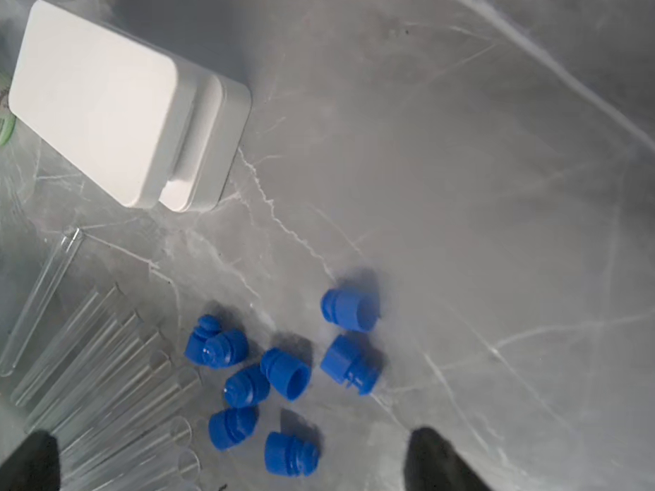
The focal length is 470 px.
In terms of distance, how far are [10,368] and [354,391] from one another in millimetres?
304

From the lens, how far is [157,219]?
264 mm

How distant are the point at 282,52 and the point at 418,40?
0.208 ft

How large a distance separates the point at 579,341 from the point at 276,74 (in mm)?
151

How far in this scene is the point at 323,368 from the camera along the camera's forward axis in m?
0.200

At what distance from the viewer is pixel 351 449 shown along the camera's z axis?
0.698ft

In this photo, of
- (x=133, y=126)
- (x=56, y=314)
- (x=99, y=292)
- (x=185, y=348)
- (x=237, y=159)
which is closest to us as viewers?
(x=133, y=126)

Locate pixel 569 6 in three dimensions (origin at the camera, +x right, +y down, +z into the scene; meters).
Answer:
(0.076, -0.073, 0.169)

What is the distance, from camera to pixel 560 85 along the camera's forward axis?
0.172 meters

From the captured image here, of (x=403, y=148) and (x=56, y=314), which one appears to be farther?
(x=56, y=314)

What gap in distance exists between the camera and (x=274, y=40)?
22.2 centimetres

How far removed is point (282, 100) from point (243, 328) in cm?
10.5

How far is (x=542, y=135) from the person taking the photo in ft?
0.574

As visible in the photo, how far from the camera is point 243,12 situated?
229mm

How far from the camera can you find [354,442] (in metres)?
0.212

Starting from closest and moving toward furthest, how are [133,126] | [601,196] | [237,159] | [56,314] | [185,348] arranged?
[601,196], [133,126], [237,159], [185,348], [56,314]

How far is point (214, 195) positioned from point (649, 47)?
0.171 meters

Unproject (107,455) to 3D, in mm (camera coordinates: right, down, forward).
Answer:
(-139, 124, 292)

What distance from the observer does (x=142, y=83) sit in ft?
0.632

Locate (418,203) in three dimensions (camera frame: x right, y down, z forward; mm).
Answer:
(32, -16, 195)

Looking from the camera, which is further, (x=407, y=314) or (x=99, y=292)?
(x=99, y=292)

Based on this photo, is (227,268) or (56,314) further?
(56,314)

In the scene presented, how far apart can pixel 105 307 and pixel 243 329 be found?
0.113 m
